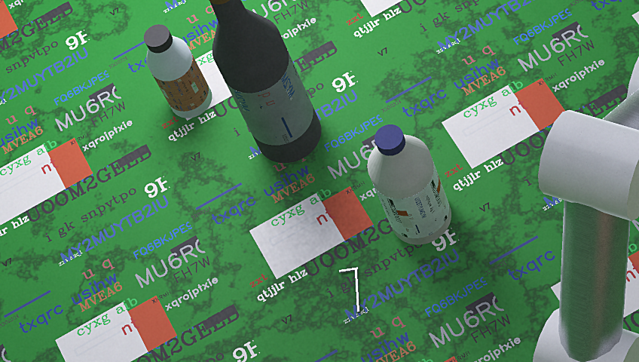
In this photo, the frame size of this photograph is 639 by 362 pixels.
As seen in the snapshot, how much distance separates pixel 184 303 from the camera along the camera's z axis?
2.24 m

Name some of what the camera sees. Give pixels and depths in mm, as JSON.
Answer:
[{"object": "hex key", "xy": [356, 285], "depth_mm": 2195}]

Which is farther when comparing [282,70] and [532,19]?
[532,19]

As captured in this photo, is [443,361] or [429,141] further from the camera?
[429,141]

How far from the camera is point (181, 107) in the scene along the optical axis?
2343mm

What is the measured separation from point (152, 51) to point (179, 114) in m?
0.12

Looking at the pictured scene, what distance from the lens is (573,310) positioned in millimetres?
1856

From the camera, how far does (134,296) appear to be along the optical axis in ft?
7.41

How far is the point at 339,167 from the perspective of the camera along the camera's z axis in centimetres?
228.0

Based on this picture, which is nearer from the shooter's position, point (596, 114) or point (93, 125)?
point (596, 114)

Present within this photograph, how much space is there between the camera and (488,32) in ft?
7.62

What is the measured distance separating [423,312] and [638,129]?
456mm

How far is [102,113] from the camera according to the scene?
2395 mm

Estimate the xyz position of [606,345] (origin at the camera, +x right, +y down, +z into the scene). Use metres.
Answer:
(0.266, 0.152, 1.877)

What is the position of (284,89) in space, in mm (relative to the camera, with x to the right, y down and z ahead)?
(-38, -99, 2190)

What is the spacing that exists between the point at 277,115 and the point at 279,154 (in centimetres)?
7.9

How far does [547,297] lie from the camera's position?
2138mm

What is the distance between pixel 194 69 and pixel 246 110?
0.12m
